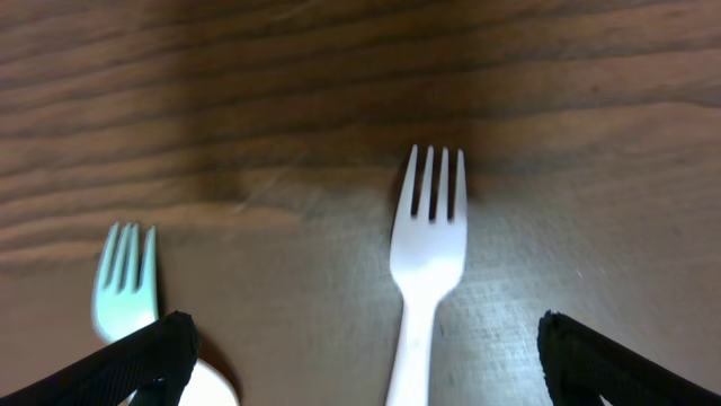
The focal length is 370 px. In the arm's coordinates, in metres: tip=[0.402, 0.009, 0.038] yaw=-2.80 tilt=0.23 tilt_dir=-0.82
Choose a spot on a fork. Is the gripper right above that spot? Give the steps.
Fork: pixel (426, 240)
Going straight down, the gripper lands at: (372, 263)
Error right in the image ≈ 0.019 m
Error up in the image ≈ 0.014 m
Image right, in the arm's axes = (cos(yaw), sin(yaw)) = (cos(-2.80), sin(-2.80)) = (-0.942, -0.335)
Image up, in the arm's axes = (-sin(yaw), cos(yaw)) = (0.335, -0.942)
Move = error right × image right + error up × image up = 0.019 × (-0.942, -0.335) + 0.014 × (0.335, -0.942) = (-0.013, -0.020) m
Target = tip + move = (0.402, 0.009) + (-0.013, -0.020) = (0.389, -0.011) m
Distance to move = √((-0.013)² + (-0.020)²) = 0.024 m
Lined up (within 0.02 m)? 0.024 ≥ 0.02, so no
